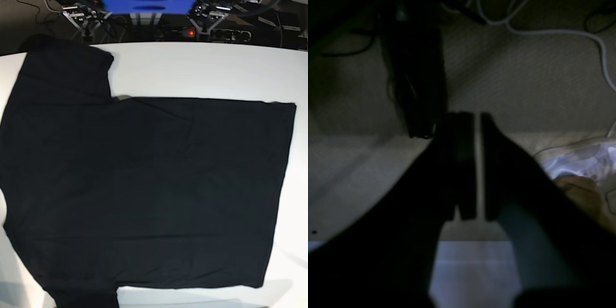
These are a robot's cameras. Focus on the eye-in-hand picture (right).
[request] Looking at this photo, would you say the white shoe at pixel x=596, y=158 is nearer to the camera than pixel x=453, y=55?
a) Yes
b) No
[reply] b)
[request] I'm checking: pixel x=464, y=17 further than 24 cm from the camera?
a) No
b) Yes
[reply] b)
